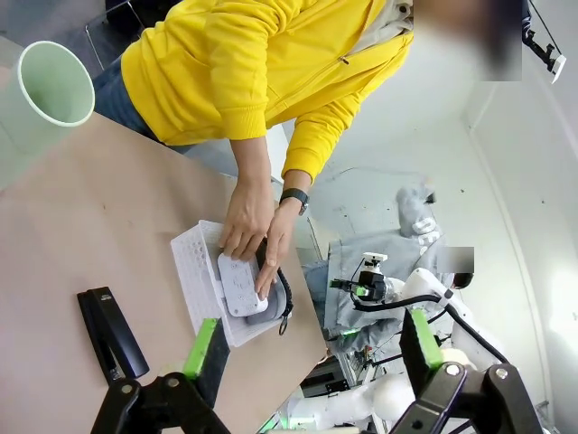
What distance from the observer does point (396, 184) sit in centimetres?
355.5

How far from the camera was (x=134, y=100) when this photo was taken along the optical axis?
0.607 m

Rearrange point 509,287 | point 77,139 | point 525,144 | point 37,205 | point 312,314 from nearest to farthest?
point 37,205, point 77,139, point 312,314, point 525,144, point 509,287

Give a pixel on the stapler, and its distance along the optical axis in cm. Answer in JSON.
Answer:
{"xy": [109, 332], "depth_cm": 31.1}

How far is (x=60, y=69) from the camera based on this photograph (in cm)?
22.9

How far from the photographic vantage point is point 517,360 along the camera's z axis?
8.865ft

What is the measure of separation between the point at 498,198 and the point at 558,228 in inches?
36.70

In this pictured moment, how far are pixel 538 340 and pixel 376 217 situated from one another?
2.368 metres

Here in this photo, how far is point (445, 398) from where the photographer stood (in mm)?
75

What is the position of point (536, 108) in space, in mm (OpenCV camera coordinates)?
(2103, -965, 2114)

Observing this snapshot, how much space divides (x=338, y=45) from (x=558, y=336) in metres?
3.497

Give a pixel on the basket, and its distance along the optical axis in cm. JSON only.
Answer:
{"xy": [194, 270], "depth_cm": 52.1}

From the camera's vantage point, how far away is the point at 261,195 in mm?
553

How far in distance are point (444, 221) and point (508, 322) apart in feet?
4.395

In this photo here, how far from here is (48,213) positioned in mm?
324

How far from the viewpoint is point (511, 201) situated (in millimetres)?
2904

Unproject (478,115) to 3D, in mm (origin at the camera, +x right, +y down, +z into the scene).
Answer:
(2064, -1168, 3044)

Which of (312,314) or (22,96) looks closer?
(22,96)

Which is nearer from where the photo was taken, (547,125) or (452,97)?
(547,125)
